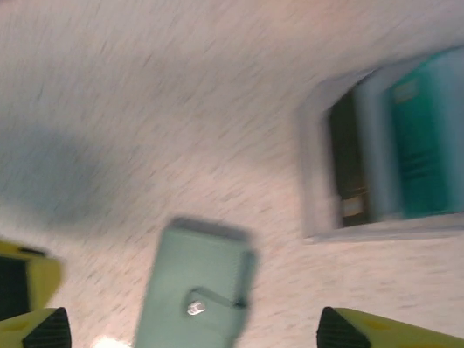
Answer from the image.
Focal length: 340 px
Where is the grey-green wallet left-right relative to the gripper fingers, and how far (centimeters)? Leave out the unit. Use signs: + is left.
-0.2
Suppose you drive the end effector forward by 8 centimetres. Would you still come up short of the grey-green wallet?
yes
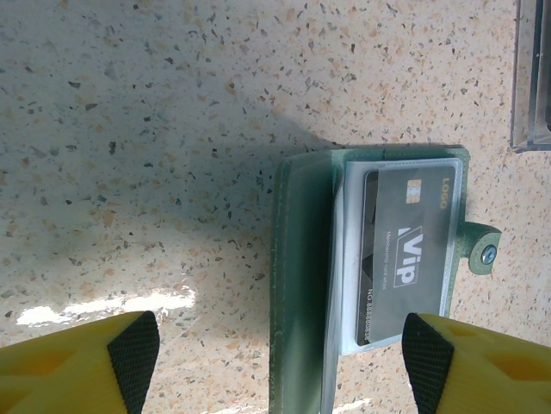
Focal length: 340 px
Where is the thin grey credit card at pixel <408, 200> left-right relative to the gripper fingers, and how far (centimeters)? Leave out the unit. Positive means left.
-5.9
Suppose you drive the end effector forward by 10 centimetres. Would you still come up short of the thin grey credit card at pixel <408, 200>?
no
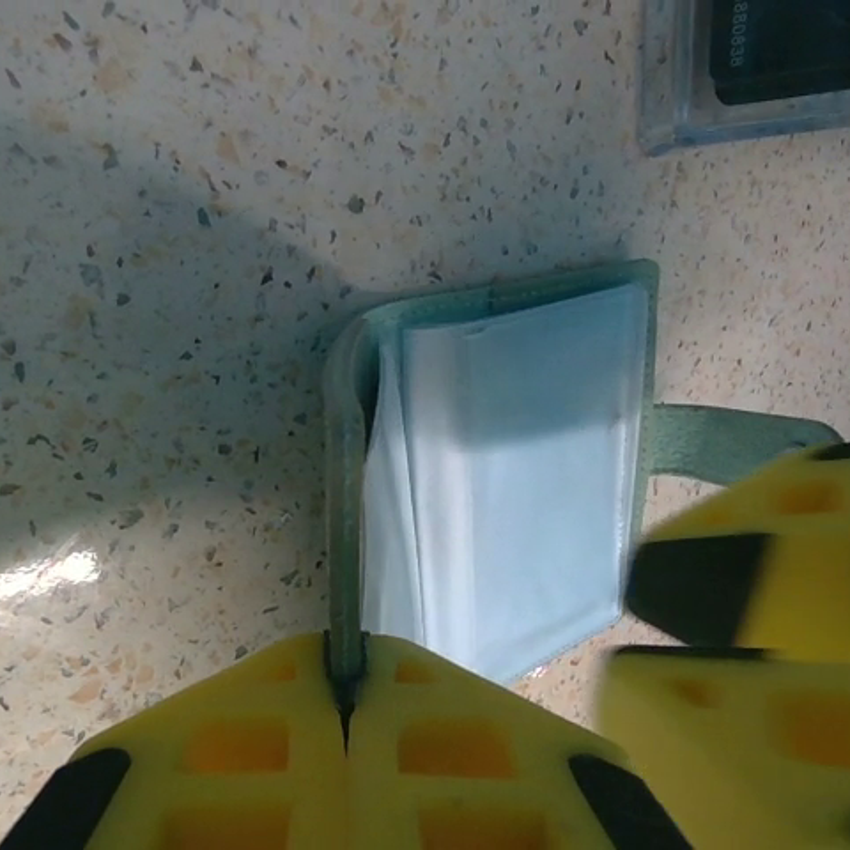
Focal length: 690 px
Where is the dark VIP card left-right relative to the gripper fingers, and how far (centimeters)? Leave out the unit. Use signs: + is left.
-9.8
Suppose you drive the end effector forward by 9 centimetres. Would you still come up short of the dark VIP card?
yes
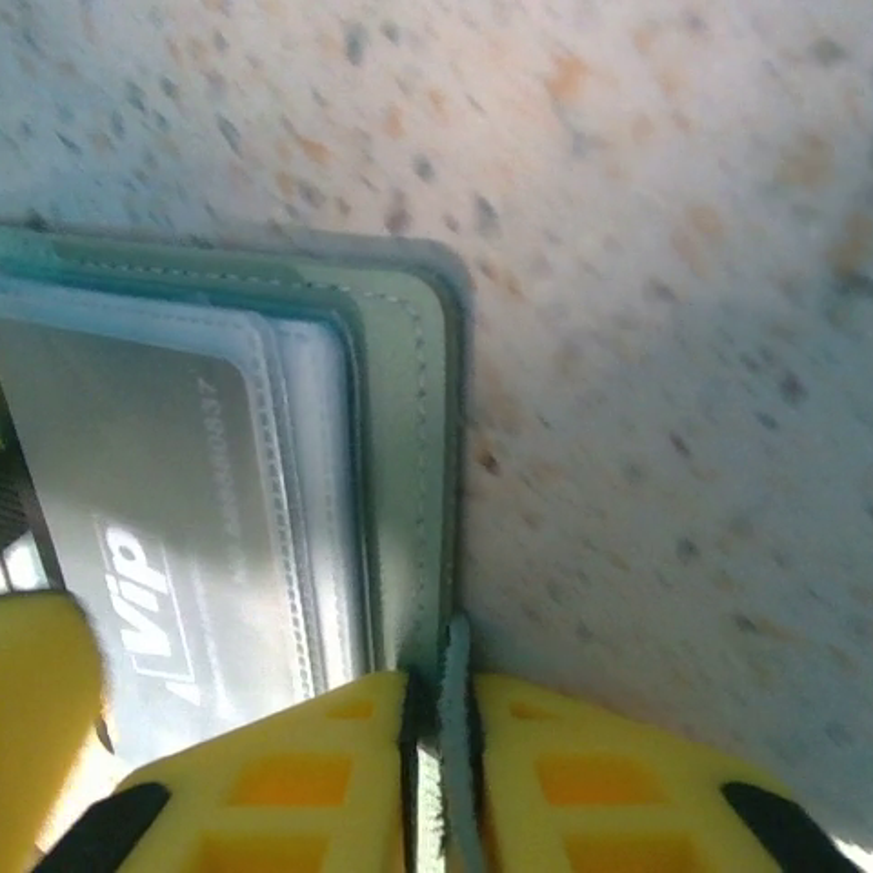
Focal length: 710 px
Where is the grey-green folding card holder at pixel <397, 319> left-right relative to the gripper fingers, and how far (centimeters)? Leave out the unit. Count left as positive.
+0.5
